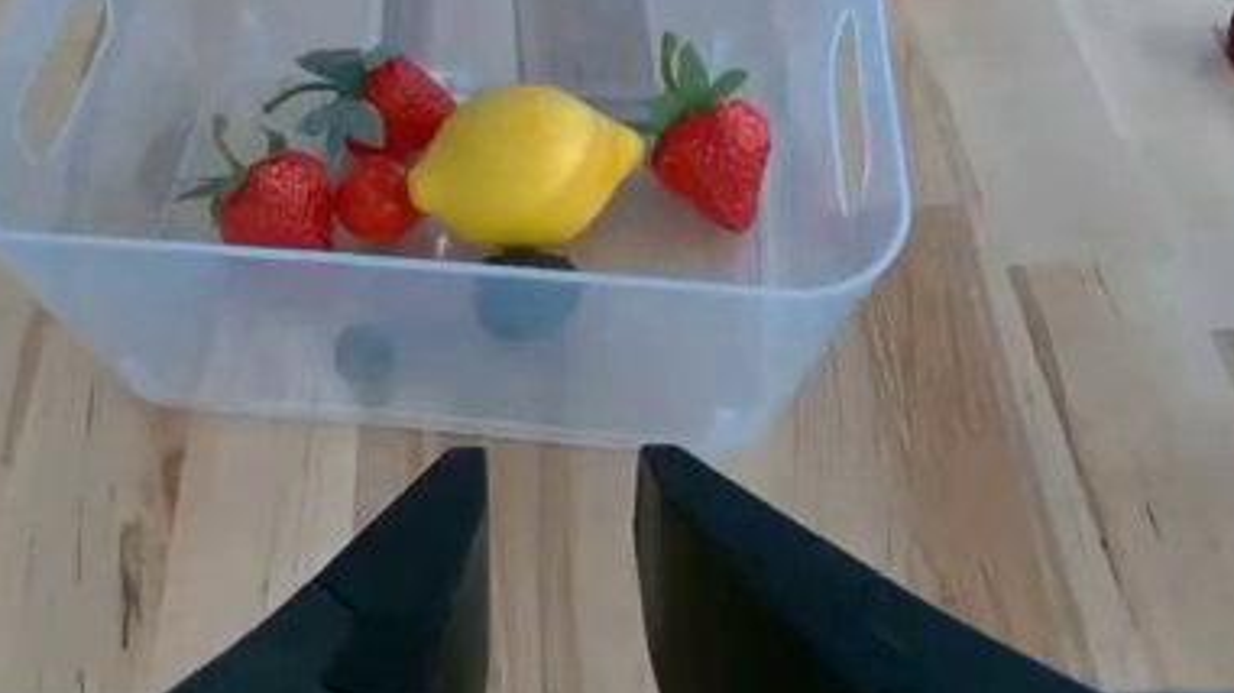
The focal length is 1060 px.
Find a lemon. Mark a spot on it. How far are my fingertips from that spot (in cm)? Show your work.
Where the fingertips would meet: at (579, 492), depth: about 10.9 cm
Lemon: at (532, 157), depth: about 26.8 cm
Forward = object depth - fingertip depth = 26.8 - 10.9 = 15.9 cm
Right of the fingertips: about 0.4 cm
Down from the fingertips: about -5.8 cm
Distance = sqrt(forward^2 + right^2 + down^2) = sqrt(15.9^2 + 0.4^2 + (-5.8)^2) = 16.9 cm
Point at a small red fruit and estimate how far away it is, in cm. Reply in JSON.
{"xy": [710, 150], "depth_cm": 28.4}
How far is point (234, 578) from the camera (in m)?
0.250
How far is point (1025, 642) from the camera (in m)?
0.236
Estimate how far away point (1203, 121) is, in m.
0.319
